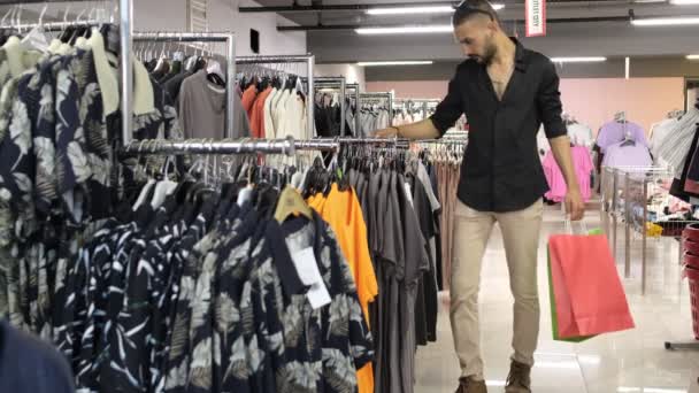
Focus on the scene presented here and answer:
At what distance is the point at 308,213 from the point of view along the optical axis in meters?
2.02

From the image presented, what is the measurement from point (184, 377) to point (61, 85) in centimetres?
76

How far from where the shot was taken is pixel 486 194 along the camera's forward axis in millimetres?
3646

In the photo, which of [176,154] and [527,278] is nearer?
[176,154]

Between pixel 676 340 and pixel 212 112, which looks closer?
pixel 212 112

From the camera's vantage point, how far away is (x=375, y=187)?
327 centimetres

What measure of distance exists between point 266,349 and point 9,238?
2.24 ft

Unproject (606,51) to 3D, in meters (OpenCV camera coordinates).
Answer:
(5.08, -2.88, 15.38)

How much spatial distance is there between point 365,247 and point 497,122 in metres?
1.30

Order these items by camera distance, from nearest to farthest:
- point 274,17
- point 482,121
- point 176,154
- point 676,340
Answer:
point 176,154 → point 482,121 → point 676,340 → point 274,17

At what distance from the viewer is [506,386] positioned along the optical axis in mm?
3902

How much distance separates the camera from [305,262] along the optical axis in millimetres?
1897

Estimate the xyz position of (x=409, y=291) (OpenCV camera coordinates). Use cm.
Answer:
(25, 40, 328)

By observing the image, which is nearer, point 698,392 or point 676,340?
point 698,392

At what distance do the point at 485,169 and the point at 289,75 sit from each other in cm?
173

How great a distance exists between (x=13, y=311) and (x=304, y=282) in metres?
0.74

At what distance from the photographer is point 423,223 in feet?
13.0

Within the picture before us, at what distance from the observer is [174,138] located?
2.34 meters

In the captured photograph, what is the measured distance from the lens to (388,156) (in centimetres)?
397

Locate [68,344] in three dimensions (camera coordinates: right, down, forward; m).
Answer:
(-0.66, 0.35, 1.83)

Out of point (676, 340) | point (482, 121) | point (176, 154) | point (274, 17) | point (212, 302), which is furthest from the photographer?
point (274, 17)

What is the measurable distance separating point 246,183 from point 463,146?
4366 mm

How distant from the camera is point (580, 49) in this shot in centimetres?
1557
